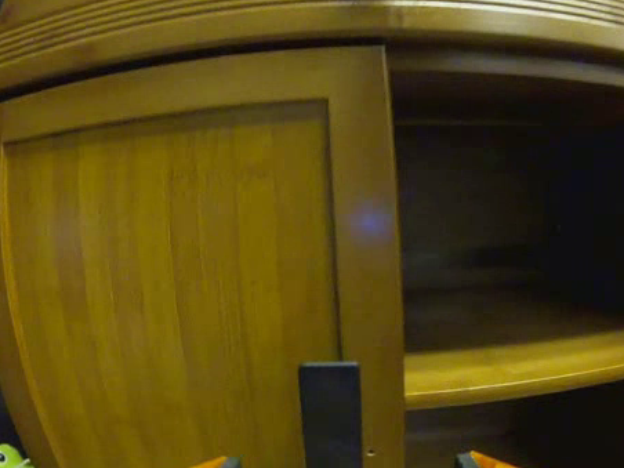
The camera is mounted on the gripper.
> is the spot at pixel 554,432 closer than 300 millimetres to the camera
no
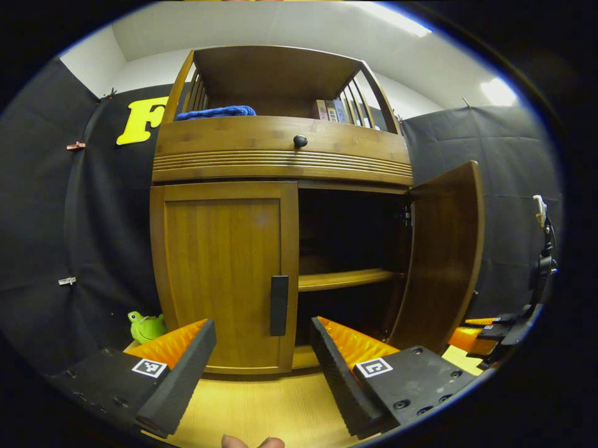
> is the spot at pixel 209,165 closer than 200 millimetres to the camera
no
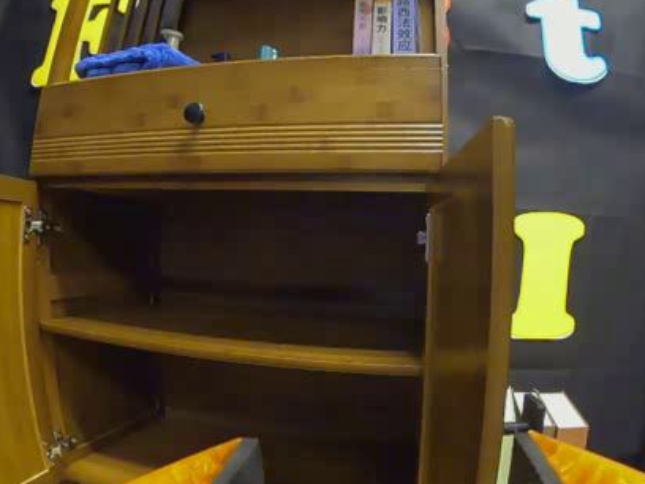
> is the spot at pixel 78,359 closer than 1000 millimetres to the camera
yes
